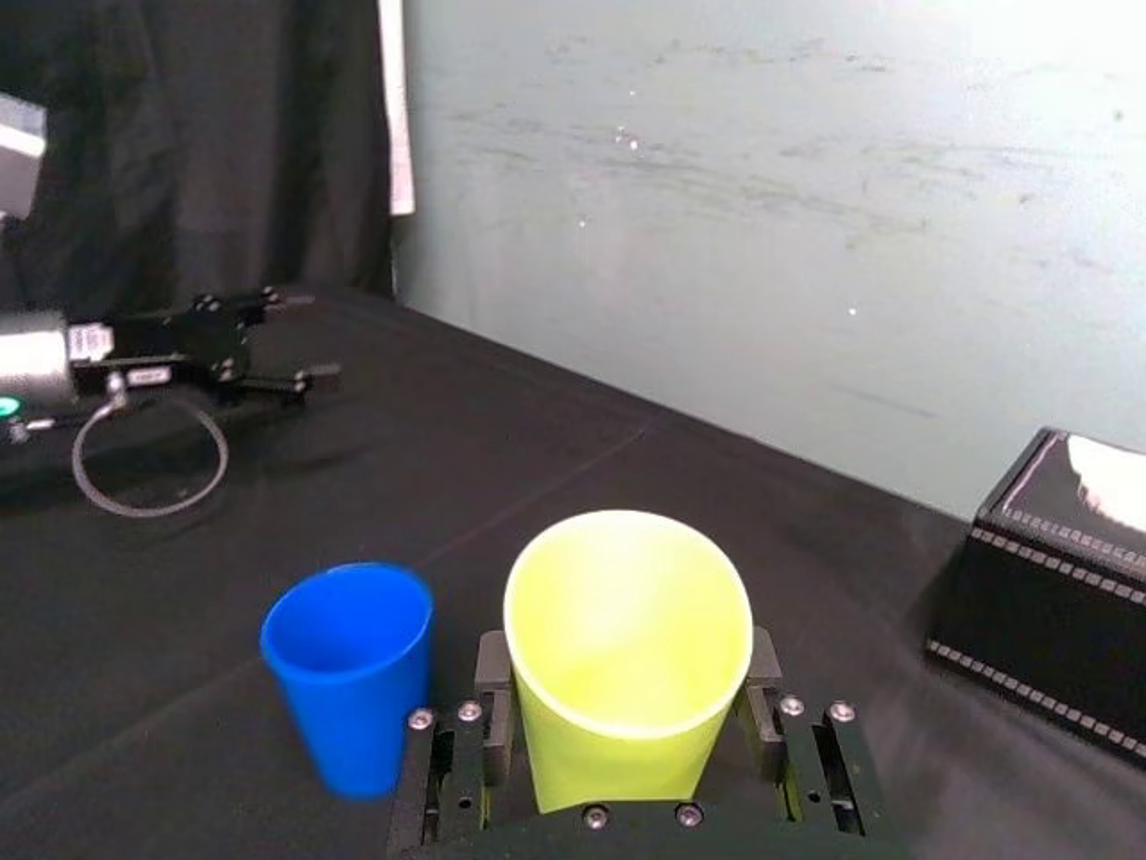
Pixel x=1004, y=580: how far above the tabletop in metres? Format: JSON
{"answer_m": 0.067}
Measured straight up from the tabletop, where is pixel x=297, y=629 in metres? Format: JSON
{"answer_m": 0.066}
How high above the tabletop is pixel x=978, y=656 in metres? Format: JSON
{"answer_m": 0.019}
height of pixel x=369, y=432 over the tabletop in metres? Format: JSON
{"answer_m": 0.000}
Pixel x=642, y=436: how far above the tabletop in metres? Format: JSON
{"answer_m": 0.000}
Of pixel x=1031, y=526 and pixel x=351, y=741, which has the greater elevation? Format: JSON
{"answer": "pixel x=1031, y=526"}
